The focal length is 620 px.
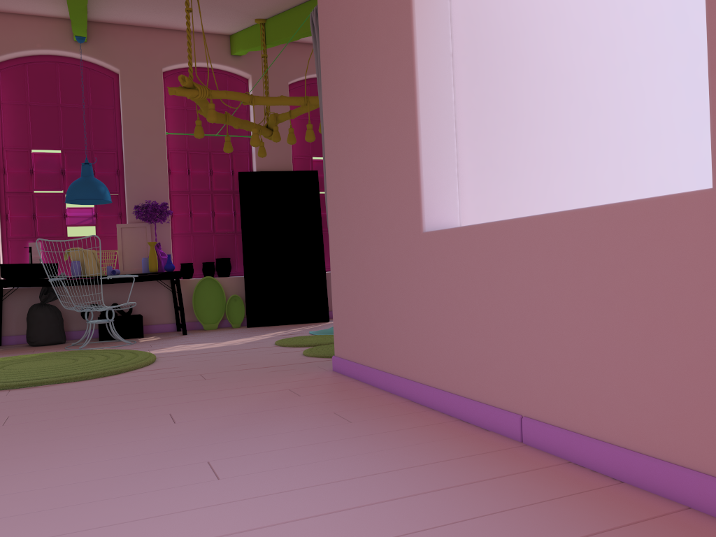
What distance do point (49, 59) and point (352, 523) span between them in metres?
8.21

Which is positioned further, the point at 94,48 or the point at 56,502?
the point at 94,48

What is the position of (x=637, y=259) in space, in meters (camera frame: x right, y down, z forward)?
(0.89, -0.05, 1.98)

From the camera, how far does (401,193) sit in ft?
11.4

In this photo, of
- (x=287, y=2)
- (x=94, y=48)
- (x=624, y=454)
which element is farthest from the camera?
(x=94, y=48)

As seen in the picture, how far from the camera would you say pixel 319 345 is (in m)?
6.07

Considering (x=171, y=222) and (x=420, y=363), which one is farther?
(x=171, y=222)

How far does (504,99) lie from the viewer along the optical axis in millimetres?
3569

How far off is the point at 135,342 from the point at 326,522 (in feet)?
19.3

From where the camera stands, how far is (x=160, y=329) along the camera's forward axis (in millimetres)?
8375

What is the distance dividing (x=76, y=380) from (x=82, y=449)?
2.07 m

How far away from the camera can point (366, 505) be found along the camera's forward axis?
197 cm

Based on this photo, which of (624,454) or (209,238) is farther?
(209,238)

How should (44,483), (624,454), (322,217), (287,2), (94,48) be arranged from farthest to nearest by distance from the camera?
1. (322,217)
2. (94,48)
3. (287,2)
4. (44,483)
5. (624,454)

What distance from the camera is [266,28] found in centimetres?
702

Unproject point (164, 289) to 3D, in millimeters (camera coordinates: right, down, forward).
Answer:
(-2627, 192, 8426)

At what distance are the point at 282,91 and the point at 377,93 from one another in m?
5.78

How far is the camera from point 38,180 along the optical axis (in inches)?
315

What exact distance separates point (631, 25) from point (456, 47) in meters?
1.35

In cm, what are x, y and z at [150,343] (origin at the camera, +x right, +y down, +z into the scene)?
(-236, 77, 706)

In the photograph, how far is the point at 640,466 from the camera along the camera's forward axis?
6.55ft

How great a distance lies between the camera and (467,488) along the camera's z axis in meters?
2.08

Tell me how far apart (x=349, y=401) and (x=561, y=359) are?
1.47 metres
